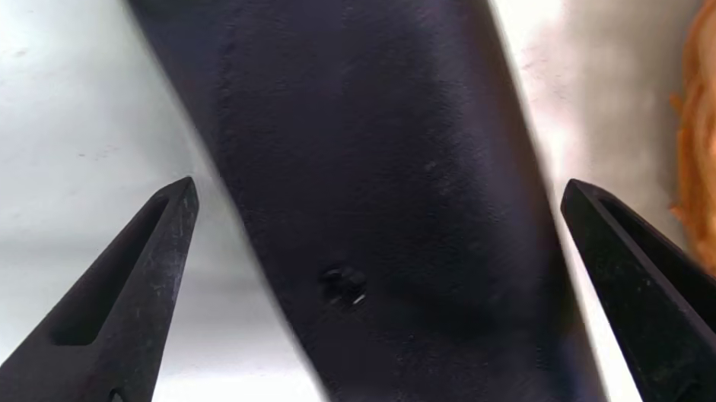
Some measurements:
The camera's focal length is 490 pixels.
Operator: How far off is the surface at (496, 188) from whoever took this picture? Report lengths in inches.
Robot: Somewhere near 3.6 inches.
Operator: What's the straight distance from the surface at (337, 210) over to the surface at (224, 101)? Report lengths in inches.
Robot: About 1.2 inches, straight-line.
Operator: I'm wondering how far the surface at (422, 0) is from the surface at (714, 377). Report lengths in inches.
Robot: Estimated: 2.8 inches.
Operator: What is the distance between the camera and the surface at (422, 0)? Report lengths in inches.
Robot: Somewhere near 3.2 inches.
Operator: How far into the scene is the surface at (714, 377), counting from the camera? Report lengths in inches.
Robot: It's about 2.8 inches away.
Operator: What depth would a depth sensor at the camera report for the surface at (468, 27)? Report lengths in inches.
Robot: 3.3 inches, roughly.
